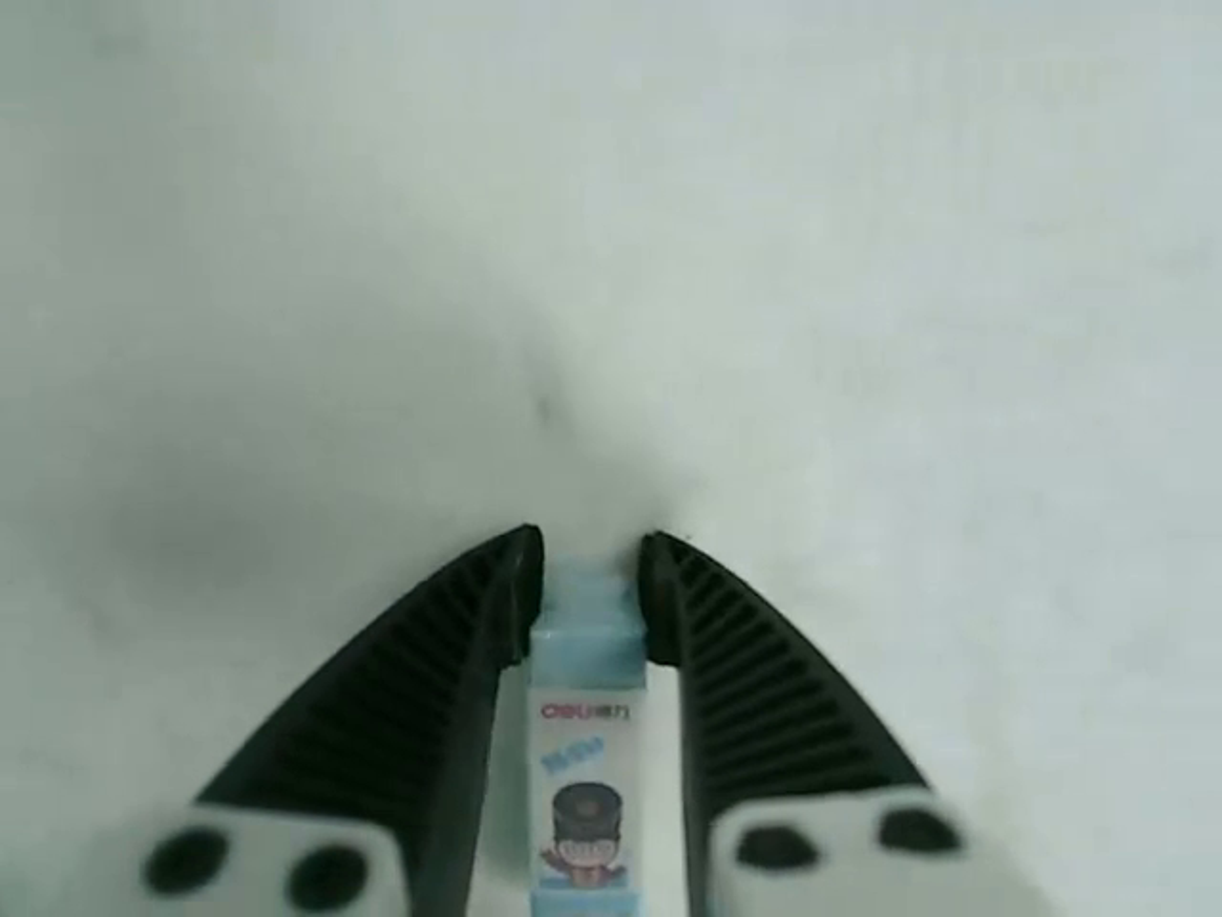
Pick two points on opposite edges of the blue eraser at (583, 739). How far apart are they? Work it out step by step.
Actual size ≈ 1.8 cm
Opposite edges: (528, 738), (642, 742)
Apparent size = √((642 − 528)² + (742 − 738)²) = 114 px
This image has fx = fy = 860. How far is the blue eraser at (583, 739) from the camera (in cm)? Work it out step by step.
Distance = focal length × actual size ÷ apparent size = 860 × 1.8 ÷ 114 = 13.6 cm
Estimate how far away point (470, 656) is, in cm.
10.8
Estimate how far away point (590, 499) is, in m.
0.170
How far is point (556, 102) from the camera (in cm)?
14.9
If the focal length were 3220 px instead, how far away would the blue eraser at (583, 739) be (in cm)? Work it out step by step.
Distance = focal length × actual size ÷ apparent size = 3220 × 1.8 ÷ 114 = 50.8 cm
